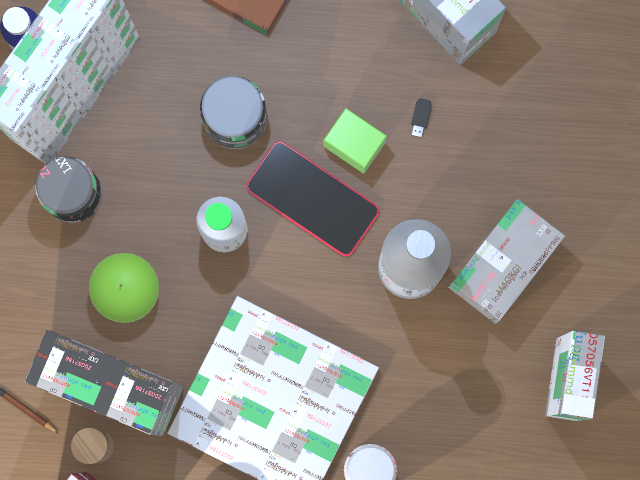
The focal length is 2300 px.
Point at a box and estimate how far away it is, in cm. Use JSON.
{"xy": [272, 397], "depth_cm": 268.7}
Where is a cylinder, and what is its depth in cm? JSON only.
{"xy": [92, 446], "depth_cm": 261.9}
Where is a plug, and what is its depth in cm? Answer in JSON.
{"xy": [420, 116], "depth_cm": 273.0}
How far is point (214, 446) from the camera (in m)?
2.682
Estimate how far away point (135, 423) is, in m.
2.503
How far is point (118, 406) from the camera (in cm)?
250.4
